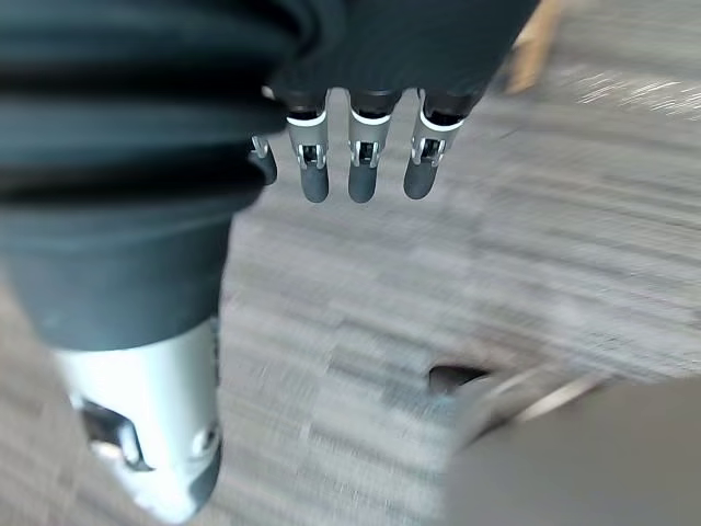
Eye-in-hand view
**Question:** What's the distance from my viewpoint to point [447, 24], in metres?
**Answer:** Depth: 0.063 m.

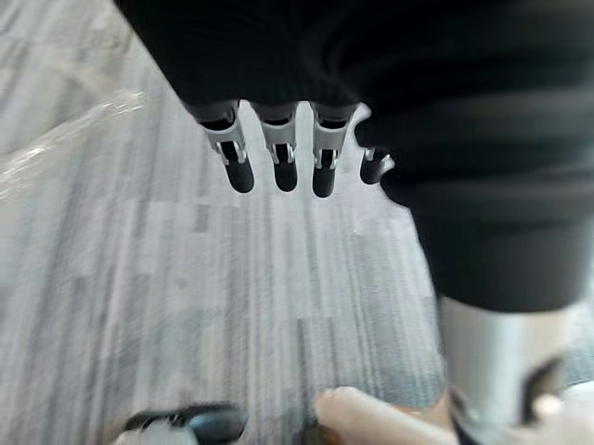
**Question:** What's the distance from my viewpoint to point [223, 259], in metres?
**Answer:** Depth: 0.615 m.

